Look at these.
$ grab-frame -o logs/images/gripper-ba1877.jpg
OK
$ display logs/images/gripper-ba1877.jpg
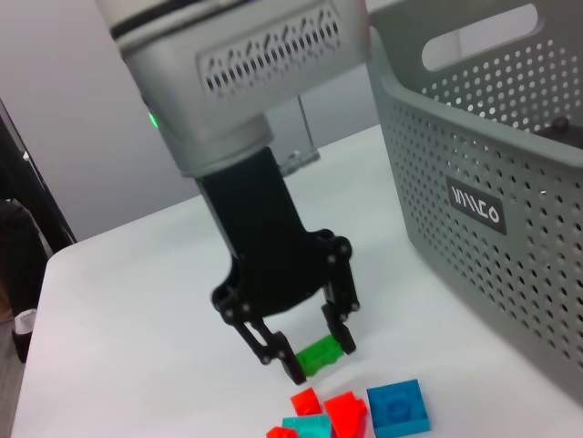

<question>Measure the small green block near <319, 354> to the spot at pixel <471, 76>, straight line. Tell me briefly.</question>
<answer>Close to 27.0 cm.</answer>
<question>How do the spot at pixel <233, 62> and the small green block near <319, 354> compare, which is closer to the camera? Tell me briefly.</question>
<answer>Should be the spot at pixel <233, 62>.</answer>
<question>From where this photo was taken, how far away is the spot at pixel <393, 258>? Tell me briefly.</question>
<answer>Looks like 46.2 cm.</answer>
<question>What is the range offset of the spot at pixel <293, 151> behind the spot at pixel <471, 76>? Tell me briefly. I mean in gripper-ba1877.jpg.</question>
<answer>Around 36.5 cm deeper.</answer>
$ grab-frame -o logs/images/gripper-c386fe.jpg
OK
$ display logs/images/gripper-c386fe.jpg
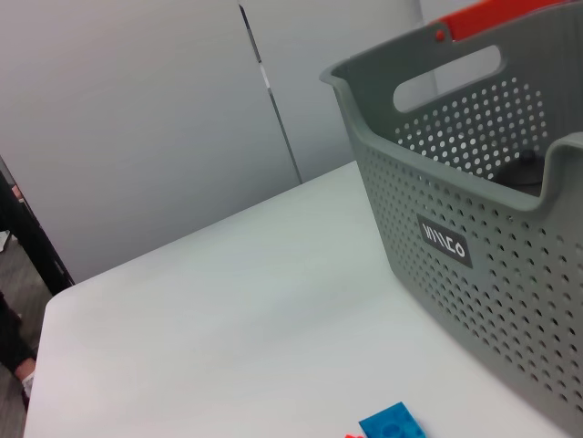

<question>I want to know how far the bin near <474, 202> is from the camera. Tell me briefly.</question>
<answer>28.1 cm from the camera.</answer>
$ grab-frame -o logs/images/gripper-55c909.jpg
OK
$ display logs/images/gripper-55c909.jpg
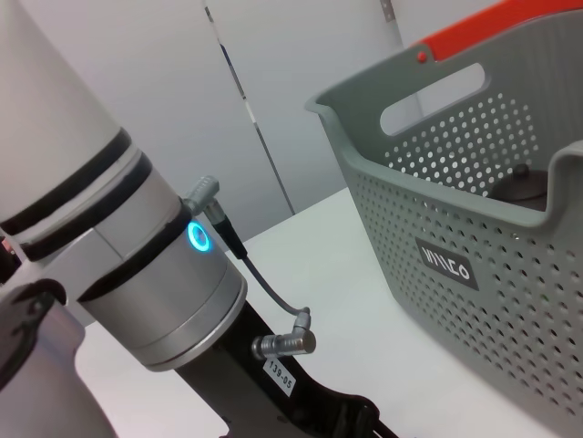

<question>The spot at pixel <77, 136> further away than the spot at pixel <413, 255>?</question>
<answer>nope</answer>
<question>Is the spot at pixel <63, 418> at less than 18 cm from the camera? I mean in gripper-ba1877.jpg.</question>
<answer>nope</answer>
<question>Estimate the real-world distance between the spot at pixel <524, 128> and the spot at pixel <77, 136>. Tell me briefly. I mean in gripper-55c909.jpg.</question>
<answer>Roughly 42.9 cm.</answer>
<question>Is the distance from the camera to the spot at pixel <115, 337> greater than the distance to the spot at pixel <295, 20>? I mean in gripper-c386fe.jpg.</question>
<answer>nope</answer>
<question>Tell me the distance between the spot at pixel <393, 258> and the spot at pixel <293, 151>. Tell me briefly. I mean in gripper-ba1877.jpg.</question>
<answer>roughly 40.5 cm</answer>
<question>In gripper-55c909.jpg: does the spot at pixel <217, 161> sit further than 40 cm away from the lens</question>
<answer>yep</answer>
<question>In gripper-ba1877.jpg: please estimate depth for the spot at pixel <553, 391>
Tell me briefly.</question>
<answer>Estimated at 31.0 cm.</answer>
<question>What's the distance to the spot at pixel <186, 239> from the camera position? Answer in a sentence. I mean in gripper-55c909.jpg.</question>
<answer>The depth is 24.0 cm.</answer>
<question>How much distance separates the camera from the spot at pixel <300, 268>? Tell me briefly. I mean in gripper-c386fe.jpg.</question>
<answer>Looks like 55.9 cm.</answer>
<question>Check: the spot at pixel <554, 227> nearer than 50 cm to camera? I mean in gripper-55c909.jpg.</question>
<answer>yep</answer>
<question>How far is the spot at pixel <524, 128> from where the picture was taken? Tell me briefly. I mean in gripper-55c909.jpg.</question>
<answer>Maybe 51.7 cm.</answer>
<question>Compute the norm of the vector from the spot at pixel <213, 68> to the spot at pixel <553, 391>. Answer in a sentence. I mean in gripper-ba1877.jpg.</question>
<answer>That's roughly 25.1 cm.</answer>
